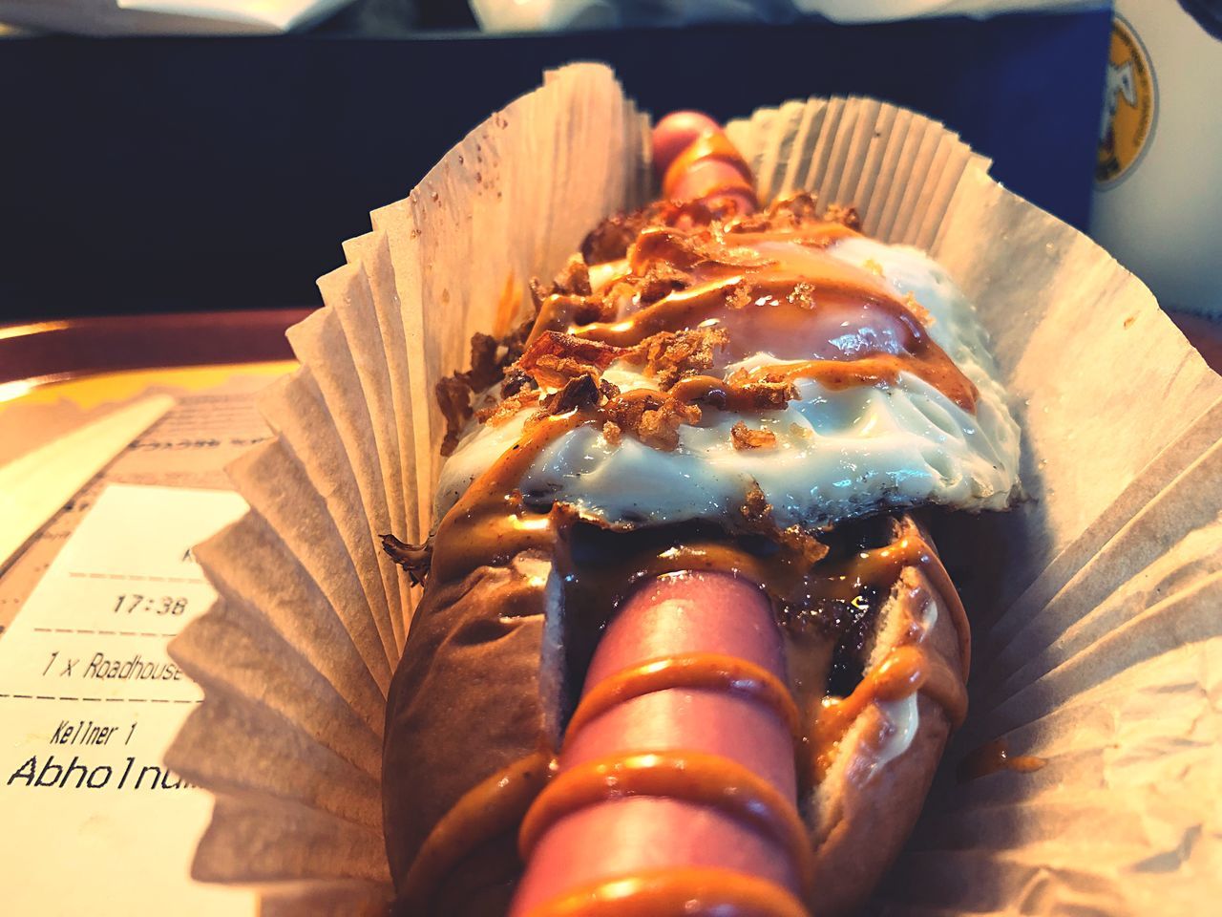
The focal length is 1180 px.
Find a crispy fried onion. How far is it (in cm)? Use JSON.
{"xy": [679, 353], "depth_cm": 18.8}
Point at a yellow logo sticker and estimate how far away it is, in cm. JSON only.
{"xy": [1125, 105], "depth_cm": 28.2}
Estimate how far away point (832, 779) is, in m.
0.16
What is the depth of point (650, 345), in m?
0.19
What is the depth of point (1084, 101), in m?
0.33
